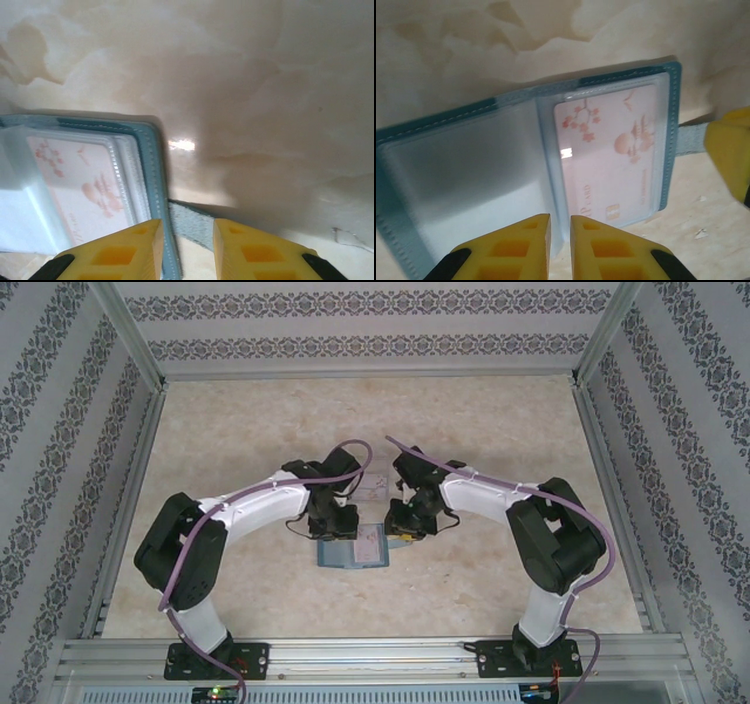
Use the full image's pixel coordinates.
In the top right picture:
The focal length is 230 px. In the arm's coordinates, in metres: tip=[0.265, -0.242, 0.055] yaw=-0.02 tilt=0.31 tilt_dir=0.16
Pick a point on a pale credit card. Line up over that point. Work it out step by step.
Pale credit card: pixel (609, 157)
Where the gripper would land: (540, 178)
Gap right in the picture ≈ 0.037 m
Gap up in the picture ≈ 0.013 m
Picture right, in the arm's axes = (cos(yaw), sin(yaw)) = (cos(-0.02), sin(-0.02)) = (1.000, -0.020)
Picture up, in the arm's axes = (-sin(yaw), cos(yaw)) = (0.020, 1.000)
Move = gap right × picture right + gap up × picture up = 0.037 × (1.000, -0.020) + 0.013 × (0.020, 1.000) = (0.037, 0.012) m
New position = tip + move = (0.265, -0.242) + (0.037, 0.012) = (0.302, -0.230) m
Distance to move = √(0.037² + 0.012²) = 0.039 m
Lined up to begin with (within 0.02 m)? 0.039 ≥ 0.02, so no
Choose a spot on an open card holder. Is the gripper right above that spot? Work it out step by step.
Open card holder: pixel (435, 119)
Where the gripper would land: (540, 178)
Gap right in the picture ≈ -0.047 m
Gap up in the picture ≈ 0.037 m
Picture right, in the arm's axes = (cos(yaw), sin(yaw)) = (cos(-0.02), sin(-0.02)) = (1.000, -0.020)
Picture up, in the arm's axes = (-sin(yaw), cos(yaw)) = (0.020, 1.000)
Move = gap right × picture right + gap up × picture up = -0.047 × (1.000, -0.020) + 0.037 × (0.020, 1.000) = (-0.046, 0.038) m
New position = tip + move = (0.265, -0.242) + (-0.046, 0.038) = (0.219, -0.204) m
Distance to move = √((-0.046)² + 0.038²) = 0.060 m
Lined up (within 0.02 m)? 0.060 ≥ 0.02, so no
